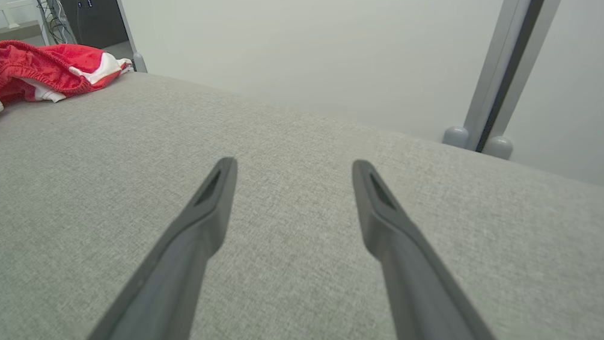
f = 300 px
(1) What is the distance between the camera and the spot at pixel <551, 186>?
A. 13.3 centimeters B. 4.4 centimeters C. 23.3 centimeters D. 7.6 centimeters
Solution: C.
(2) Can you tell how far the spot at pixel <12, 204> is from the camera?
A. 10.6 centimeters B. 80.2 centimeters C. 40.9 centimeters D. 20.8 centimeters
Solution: D.
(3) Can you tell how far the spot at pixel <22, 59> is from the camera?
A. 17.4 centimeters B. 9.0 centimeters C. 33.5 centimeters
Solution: C.
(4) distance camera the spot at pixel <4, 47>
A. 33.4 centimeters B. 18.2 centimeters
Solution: A.
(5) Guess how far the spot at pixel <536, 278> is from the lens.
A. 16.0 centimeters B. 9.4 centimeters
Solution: A.
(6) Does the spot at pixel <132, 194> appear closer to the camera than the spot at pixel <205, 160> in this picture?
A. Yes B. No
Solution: A.
